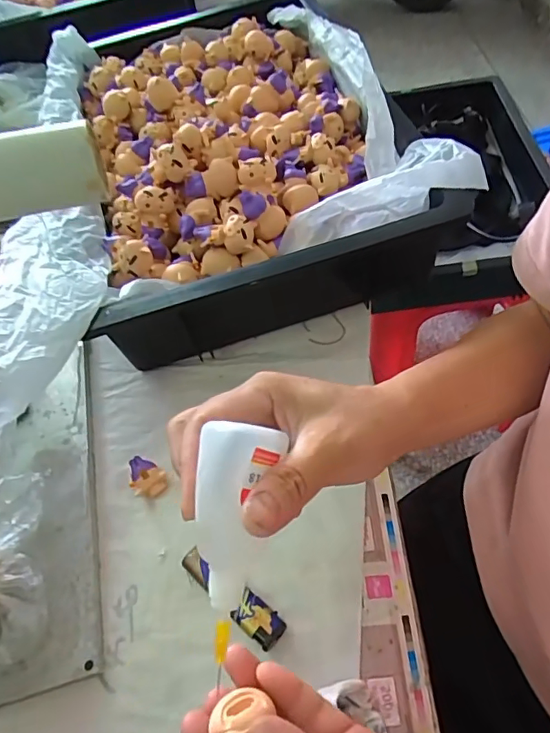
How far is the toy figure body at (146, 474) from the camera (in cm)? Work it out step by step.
Edge pixels: (148, 459), (148, 499)
Physical size ≈ 3.0 cm
Apparent size = 499 - 459 = 40 px
Focal length ≈ 510 px
Depth = focal length * physical size / apparent size = 510 * 3.0 / 40 = 38.2 cm
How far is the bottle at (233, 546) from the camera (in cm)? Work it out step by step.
Edge pixels: (288, 435), (217, 680)
Physical size ≈ 11.2 cm
Apparent size = sqrt((288 - 217)^2 + (680 - 435)^2) = 255 px
Depth = focal length * physical size / apparent size = 510 * 11.2 / 255 = 22.4 cm
